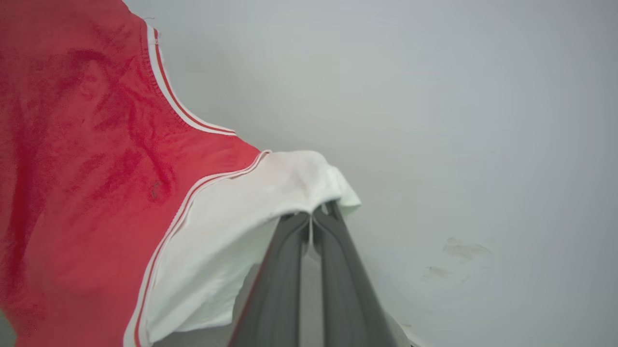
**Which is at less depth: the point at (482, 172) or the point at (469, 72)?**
the point at (469, 72)

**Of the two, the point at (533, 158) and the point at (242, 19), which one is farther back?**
the point at (242, 19)

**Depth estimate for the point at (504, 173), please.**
0.357 m

